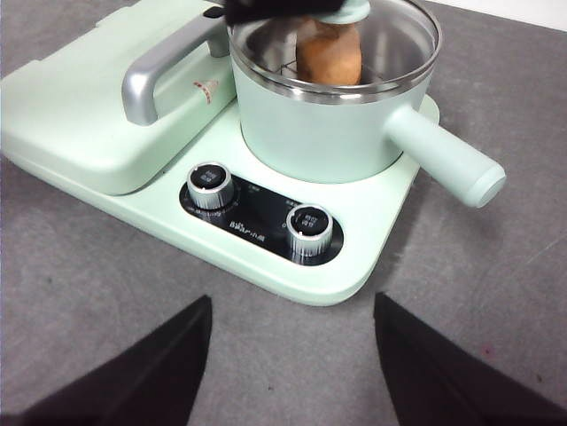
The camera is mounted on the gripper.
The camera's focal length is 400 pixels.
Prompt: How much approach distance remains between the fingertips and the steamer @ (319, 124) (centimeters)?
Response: Roughly 17.9 centimeters ahead of the tips.

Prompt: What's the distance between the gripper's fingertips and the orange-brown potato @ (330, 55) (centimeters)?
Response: Distance is 23.5 centimeters.

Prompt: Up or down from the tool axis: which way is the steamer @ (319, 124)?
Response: Go up.

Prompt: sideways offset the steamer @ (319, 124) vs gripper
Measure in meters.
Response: Best guess: 0.020 meters right.

